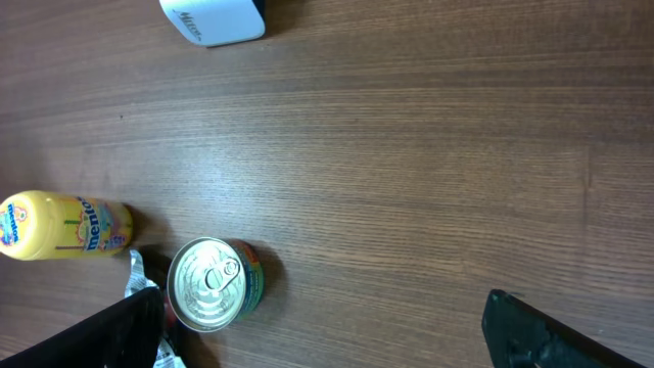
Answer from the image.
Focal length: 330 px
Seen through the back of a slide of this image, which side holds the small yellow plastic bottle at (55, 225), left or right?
right

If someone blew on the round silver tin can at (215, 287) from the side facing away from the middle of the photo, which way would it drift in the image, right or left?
right

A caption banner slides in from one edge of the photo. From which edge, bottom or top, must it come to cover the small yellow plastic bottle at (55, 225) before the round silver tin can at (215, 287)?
top

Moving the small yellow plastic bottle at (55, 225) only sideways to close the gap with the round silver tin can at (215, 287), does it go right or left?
right

